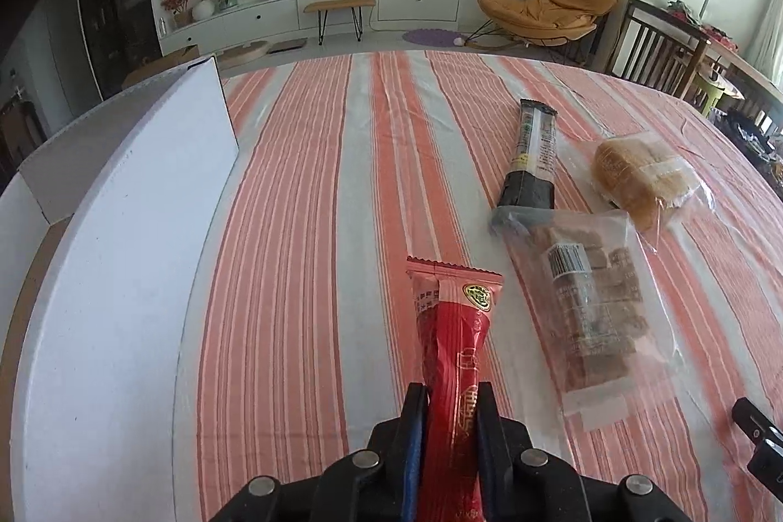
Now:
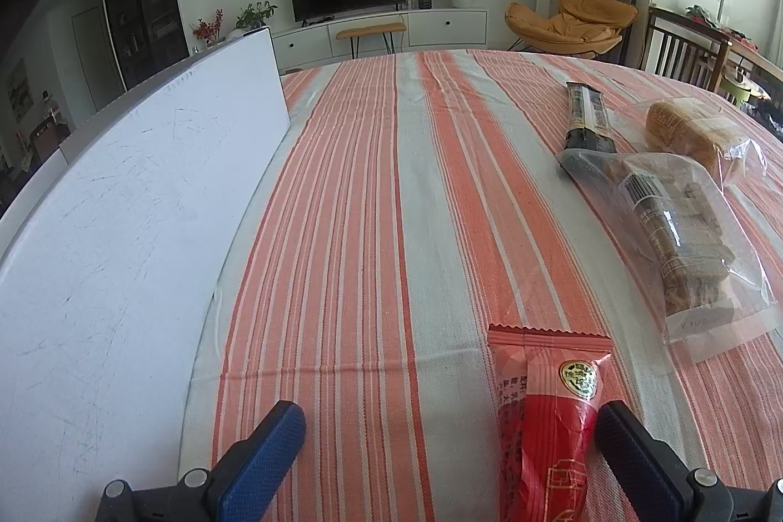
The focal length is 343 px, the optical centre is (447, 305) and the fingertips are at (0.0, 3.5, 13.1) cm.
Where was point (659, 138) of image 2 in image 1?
[603, 183]
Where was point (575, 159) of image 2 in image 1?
[504, 221]
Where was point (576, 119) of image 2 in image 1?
[519, 157]
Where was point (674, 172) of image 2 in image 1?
[604, 237]
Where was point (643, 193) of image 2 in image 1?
[563, 269]
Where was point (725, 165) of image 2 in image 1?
[668, 211]
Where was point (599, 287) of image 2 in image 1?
[507, 356]
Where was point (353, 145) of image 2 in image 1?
[295, 186]
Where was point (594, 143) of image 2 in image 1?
[531, 191]
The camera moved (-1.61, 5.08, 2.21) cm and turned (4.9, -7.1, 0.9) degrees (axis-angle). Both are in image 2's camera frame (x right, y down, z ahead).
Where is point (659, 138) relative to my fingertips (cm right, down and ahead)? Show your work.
Same point in image 1: (603, 183)
Lens distortion: too large to triangulate
Depth ≈ 20.6 cm
Right of the camera ≈ 16.5 cm
Down from the camera ≈ -13.0 cm
Offset = (right, down, depth) − fingertips = (16.5, -13.0, 20.6) − (0.0, 3.5, 13.1) = (16.5, -16.5, 7.5) cm
Would closing now pinch that exact spot? no
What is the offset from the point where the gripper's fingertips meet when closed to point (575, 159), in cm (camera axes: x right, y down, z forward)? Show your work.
Same point in image 1: (504, 221)
Lens distortion: too large to triangulate
Depth ≈ 18.1 cm
Right of the camera ≈ 7.6 cm
Down from the camera ≈ -8.7 cm
Offset = (right, down, depth) − fingertips = (7.6, -8.7, 18.1) − (0.0, 3.5, 13.1) = (7.6, -12.2, 5.0) cm
Would closing now pinch that exact spot? no
